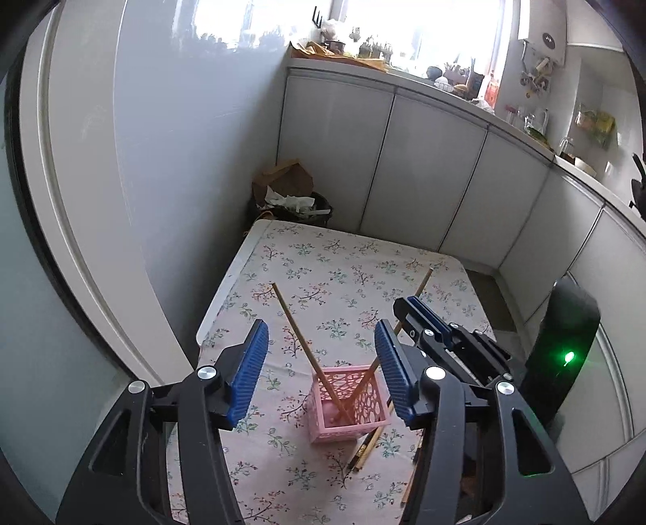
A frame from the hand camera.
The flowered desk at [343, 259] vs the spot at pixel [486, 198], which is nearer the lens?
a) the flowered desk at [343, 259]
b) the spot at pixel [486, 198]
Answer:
a) the flowered desk at [343, 259]
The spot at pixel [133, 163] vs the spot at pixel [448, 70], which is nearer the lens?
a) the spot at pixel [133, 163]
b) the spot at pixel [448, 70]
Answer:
a) the spot at pixel [133, 163]
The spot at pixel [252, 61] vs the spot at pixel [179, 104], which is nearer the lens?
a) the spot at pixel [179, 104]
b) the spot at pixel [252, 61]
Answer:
a) the spot at pixel [179, 104]
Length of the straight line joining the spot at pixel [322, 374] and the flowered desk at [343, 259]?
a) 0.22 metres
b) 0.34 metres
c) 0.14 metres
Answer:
b) 0.34 metres
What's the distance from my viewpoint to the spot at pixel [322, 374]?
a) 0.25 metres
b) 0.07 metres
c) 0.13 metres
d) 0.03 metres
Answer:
a) 0.25 metres
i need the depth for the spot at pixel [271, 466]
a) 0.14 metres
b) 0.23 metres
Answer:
b) 0.23 metres
